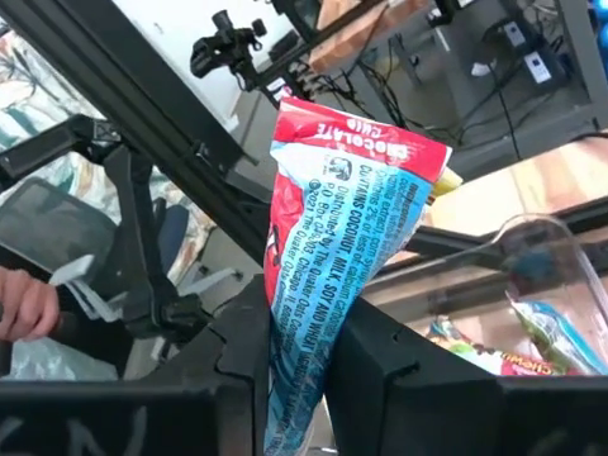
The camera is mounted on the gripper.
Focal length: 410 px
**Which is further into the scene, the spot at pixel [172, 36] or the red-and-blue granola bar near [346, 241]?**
I think the spot at pixel [172, 36].

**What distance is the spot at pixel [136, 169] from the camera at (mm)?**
It's 563 mm away.

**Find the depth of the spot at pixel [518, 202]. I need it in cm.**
Looks like 50.2 cm.

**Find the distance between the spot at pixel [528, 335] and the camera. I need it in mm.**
I'd estimate 388 mm.

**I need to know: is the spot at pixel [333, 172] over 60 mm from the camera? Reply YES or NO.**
YES

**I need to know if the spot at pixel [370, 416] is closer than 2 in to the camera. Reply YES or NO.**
NO

